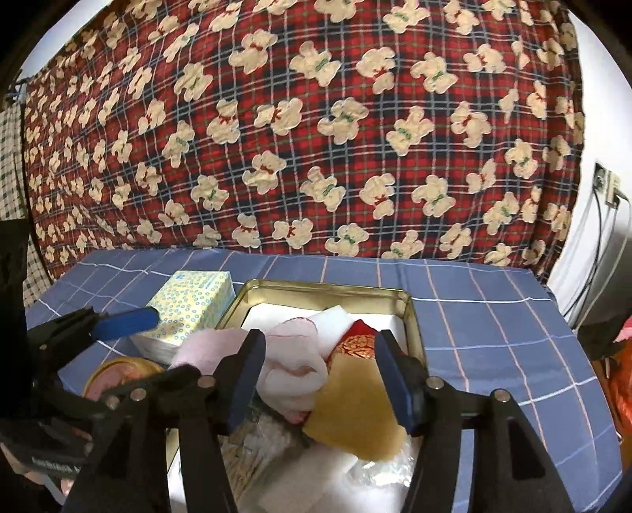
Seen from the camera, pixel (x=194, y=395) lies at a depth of 0.07 metres.
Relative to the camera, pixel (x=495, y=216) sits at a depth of 0.35 metres.
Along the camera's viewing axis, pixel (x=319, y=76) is 0.27 metres out.
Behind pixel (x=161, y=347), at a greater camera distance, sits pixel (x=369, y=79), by 0.06 metres.
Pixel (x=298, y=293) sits 0.29 metres from the camera.
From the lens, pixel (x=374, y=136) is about 0.32 metres away.
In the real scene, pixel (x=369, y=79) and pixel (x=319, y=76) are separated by 0.07 metres, point to point.
